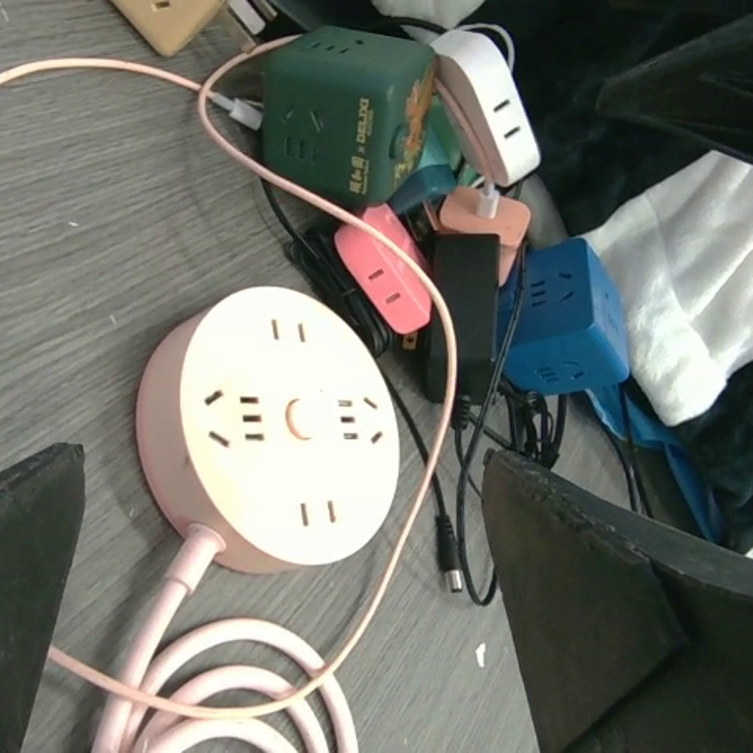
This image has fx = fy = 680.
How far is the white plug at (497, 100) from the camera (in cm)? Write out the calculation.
True size ~ 2.4 cm
Edge pixels: (462, 114), (518, 93)
Size in pixels = sqrt((518 - 462)**2 + (114 - 93)**2) = 60 px
Depth = focal length * true size / size in pixels = 680 * 2.4 / 60 = 27.2 cm
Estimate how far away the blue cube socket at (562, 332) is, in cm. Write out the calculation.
True size ~ 7.9 cm
Edge pixels: (552, 247), (570, 391)
Size in pixels = sqrt((570 - 552)**2 + (391 - 247)**2) = 145 px
Depth = focal length * true size / size in pixels = 680 * 7.9 / 145 = 37.0 cm
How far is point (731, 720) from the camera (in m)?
0.066
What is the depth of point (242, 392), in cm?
22.5
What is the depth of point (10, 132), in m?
0.229
